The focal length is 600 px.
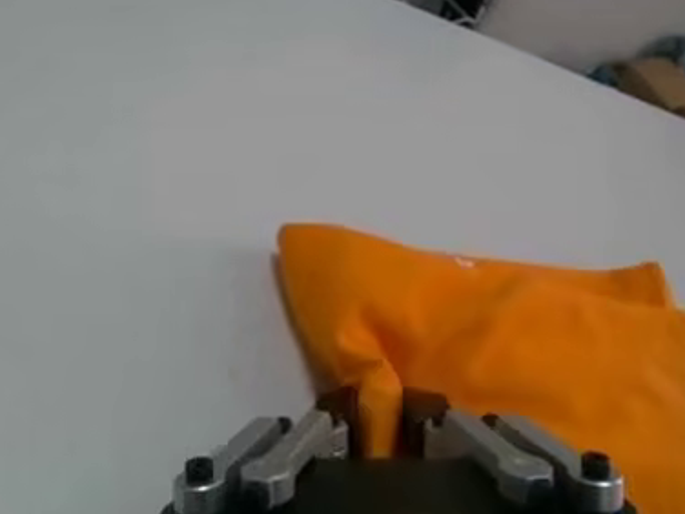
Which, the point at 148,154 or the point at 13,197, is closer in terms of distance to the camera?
the point at 13,197

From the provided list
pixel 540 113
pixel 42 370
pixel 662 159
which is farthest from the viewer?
pixel 662 159

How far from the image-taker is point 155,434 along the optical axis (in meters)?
0.188

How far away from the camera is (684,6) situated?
2175 mm

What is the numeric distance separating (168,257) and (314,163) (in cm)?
11.6

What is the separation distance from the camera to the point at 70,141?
0.257 meters

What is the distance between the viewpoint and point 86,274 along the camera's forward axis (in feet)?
0.709

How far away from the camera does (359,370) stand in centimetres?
25.0

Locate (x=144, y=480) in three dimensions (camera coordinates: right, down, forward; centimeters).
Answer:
(-5.9, 6.6, 17.7)

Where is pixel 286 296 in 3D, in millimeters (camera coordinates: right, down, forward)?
(-24, 17, 260)

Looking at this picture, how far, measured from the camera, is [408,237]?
0.320 meters

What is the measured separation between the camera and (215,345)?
0.221 metres

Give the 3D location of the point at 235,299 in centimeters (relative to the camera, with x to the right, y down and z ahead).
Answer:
(-4.2, 1.7, 24.0)

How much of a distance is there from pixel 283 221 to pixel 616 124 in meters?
0.468

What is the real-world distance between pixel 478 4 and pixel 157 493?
1.821 m

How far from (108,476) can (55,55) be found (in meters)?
0.211

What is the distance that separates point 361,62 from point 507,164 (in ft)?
0.423

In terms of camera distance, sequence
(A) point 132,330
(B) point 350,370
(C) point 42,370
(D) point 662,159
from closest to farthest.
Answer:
(C) point 42,370 < (A) point 132,330 < (B) point 350,370 < (D) point 662,159

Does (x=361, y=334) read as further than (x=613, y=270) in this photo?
No

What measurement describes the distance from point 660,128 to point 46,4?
63.6 centimetres

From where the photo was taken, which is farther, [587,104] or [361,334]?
[587,104]

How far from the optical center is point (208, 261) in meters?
0.246

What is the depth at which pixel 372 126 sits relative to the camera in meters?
0.382
